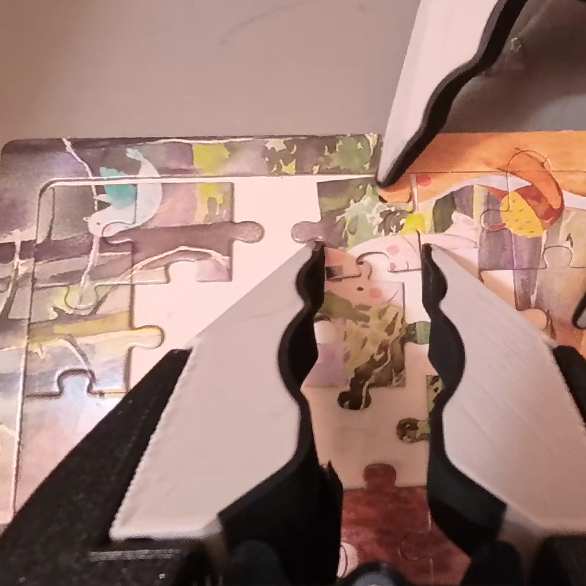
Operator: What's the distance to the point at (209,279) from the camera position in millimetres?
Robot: around 163 millimeters
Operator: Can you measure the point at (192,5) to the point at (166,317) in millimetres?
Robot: around 112 millimeters
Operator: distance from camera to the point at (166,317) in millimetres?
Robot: around 163 millimeters
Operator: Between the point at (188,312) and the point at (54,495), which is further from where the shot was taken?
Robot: the point at (188,312)
